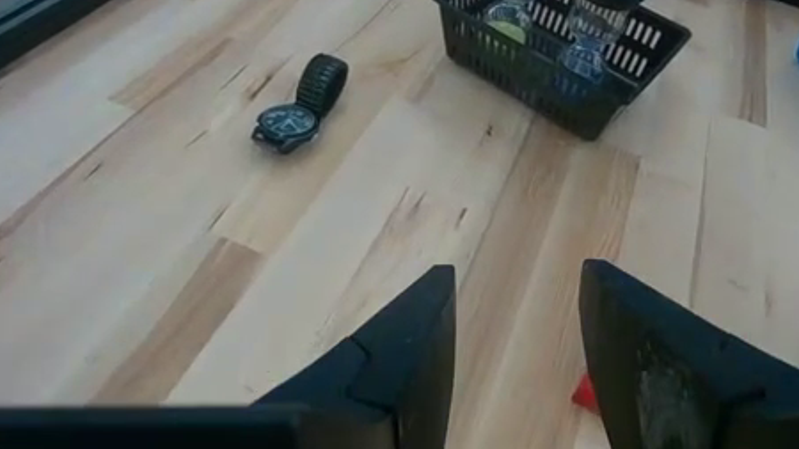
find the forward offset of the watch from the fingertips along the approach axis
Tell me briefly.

23.8 cm in the pointing direction.

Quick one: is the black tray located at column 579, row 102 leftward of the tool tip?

No.

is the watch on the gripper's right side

No.

